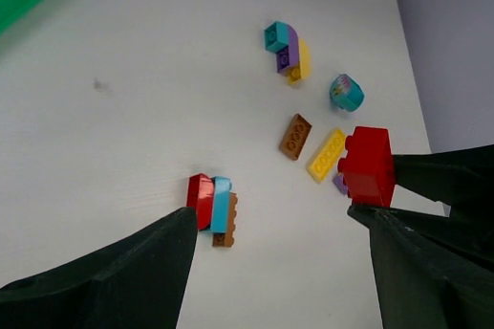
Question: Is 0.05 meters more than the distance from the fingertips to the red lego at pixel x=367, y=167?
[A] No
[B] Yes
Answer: A

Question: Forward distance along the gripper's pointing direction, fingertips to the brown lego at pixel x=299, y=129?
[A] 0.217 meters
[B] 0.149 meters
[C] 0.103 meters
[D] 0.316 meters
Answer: D

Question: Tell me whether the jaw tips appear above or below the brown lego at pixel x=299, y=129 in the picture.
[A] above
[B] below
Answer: B

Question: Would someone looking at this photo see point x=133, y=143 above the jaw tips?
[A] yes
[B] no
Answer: A

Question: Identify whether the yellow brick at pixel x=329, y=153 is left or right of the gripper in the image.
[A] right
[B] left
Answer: A

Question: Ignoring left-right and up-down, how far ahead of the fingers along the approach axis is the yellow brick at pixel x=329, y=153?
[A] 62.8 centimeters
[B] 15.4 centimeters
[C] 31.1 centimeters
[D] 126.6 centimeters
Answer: C

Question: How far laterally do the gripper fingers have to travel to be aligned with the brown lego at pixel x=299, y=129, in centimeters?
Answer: 1.1 centimeters right

